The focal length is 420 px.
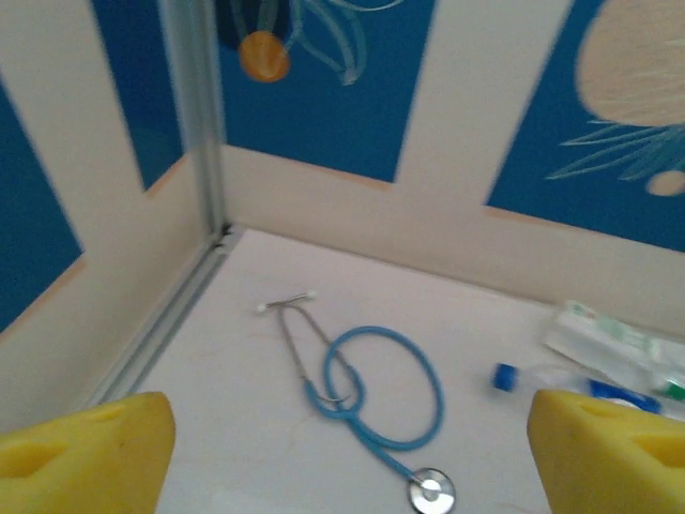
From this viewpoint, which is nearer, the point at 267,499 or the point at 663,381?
the point at 267,499

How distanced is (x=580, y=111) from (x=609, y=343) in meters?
0.282

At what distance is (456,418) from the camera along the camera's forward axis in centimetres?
48.2

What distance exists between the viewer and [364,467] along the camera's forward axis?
1.420ft

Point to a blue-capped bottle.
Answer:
(578, 387)

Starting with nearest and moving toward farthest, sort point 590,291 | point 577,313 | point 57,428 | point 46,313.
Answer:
1. point 57,428
2. point 46,313
3. point 577,313
4. point 590,291

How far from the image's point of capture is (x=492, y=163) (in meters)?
0.525

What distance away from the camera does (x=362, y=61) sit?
48.2cm

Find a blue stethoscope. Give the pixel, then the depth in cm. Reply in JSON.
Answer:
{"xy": [364, 391], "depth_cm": 48.5}

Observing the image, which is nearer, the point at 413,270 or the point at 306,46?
the point at 306,46

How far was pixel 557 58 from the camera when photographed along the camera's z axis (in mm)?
433

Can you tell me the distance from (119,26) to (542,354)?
614 mm

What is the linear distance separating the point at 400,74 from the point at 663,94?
0.273 metres

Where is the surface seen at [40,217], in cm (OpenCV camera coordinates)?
(-26.4, -3.4, 36.3)

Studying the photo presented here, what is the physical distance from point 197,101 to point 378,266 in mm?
339

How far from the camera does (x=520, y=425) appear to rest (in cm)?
48.4

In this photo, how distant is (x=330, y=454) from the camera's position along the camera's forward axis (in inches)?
17.26

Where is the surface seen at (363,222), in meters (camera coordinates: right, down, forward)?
(0.030, -0.051, 0.636)

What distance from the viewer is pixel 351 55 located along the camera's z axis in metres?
0.481
